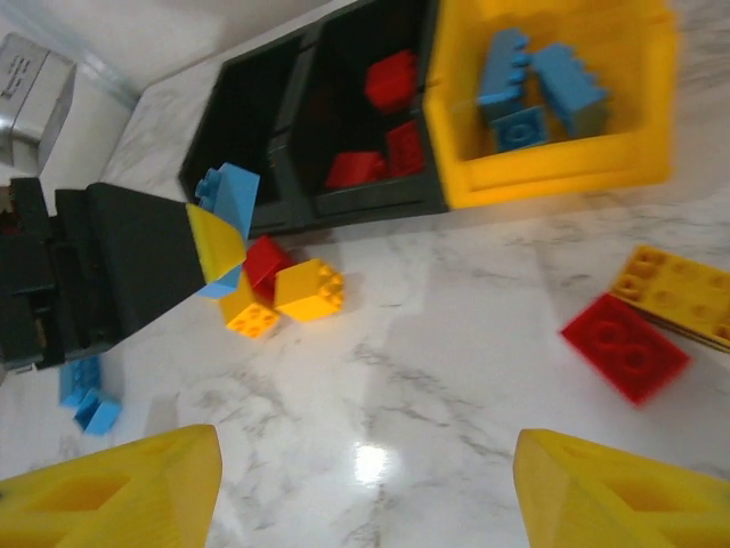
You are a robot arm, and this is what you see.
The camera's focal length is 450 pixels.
Tell me whether the yellow bin seen at [548, 171] is above or below the gripper axis in the wrist view, and how far. Report lengths in centimeters. Just the number. Positive means down.
Answer: -2.0
lateral delta fingertips to the yellow bin seen at [548, 171]
Report lengths in centimeters. Just the number. Positive means right.
Answer: +10.2
In 3D, how far are the fingertips from the yellow lego seen at [673, 287], in centimeters? Just the number.
Answer: 19.3
Depth estimate for the red lego seen at [626, 344], please. Report lengths in centimeters. Just the number.
Answer: 21.4
